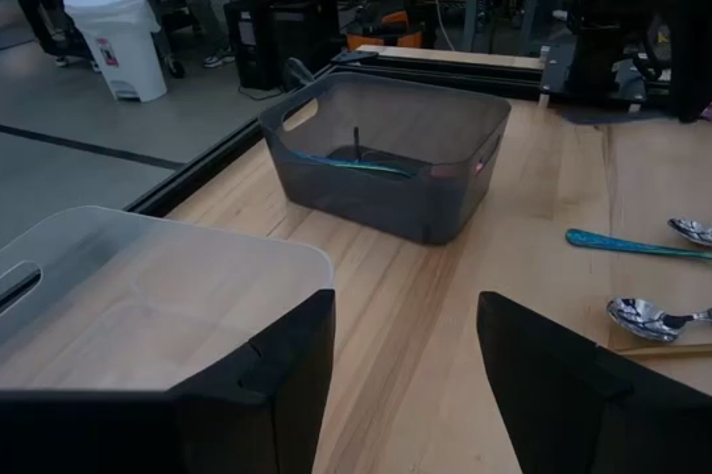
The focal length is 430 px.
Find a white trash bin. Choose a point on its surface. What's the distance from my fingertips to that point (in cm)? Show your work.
Where the fingertips would meet: pixel (414, 315), depth ≈ 11.0 cm
White trash bin: pixel (119, 49), depth ≈ 261.1 cm
Forward = object depth - fingertip depth = 261.1 - 11.0 = 250.1 cm
Right of the fingertips ≈ -158.7 cm
Down from the fingertips ≈ -120.6 cm
Total distance = sqrt(forward^2 + right^2 + down^2) = sqrt(250.1^2 + (-158.7)^2 + (-120.6)^2) = 319.8 cm
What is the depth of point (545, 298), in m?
0.302
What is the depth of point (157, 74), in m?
2.829
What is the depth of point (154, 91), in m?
2.835
